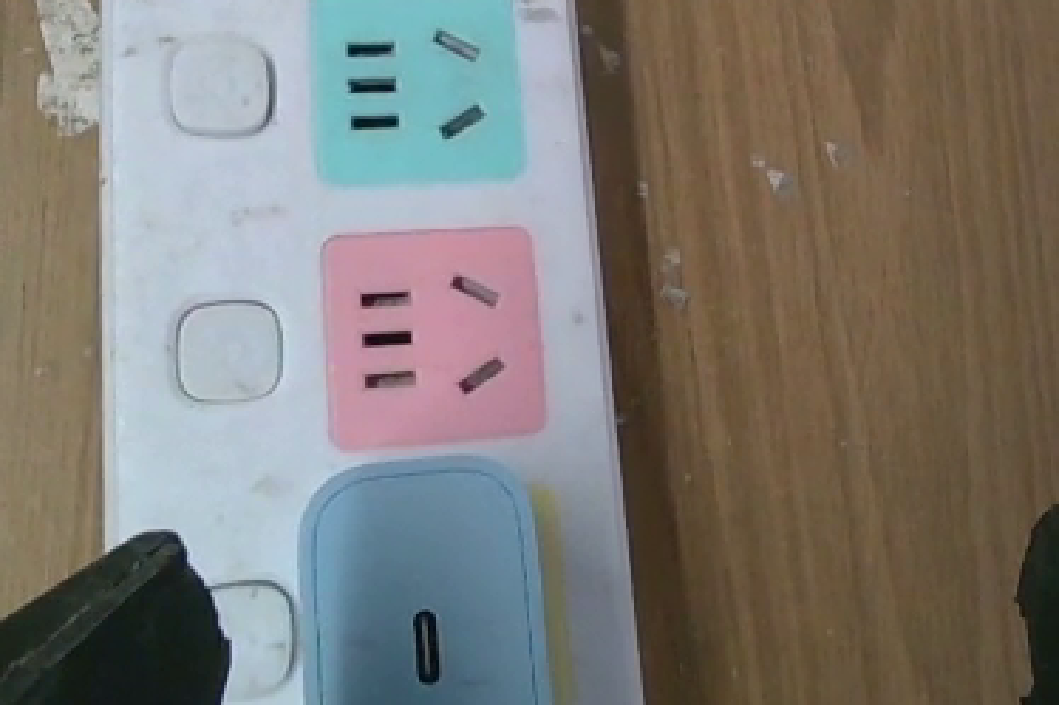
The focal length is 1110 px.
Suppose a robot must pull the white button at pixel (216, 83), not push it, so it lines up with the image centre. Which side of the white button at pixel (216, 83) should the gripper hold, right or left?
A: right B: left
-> A: right
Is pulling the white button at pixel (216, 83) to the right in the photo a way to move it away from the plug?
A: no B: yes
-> A: no
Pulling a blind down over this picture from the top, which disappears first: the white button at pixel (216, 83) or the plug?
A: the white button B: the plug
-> A: the white button
